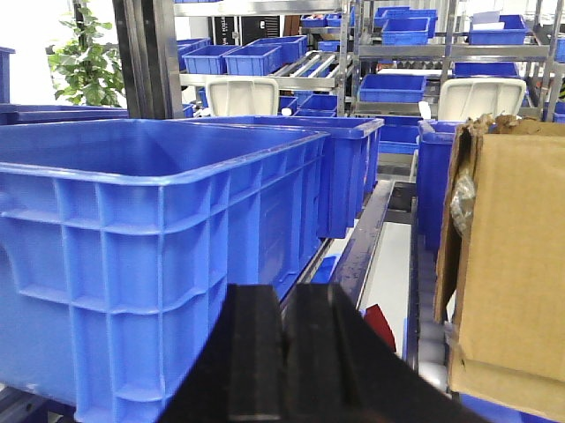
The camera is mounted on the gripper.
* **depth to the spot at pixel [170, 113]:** 0.902 m.
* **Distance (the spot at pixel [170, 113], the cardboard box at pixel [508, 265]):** 0.758 m.
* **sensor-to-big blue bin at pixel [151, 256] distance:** 0.232 m.
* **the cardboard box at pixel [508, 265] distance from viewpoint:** 0.278 m.
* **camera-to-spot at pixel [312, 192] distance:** 0.529 m.
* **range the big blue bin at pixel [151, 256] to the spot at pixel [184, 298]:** 0.041 m.
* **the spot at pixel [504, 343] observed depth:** 0.286 m.
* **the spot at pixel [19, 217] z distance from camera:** 0.232 m.
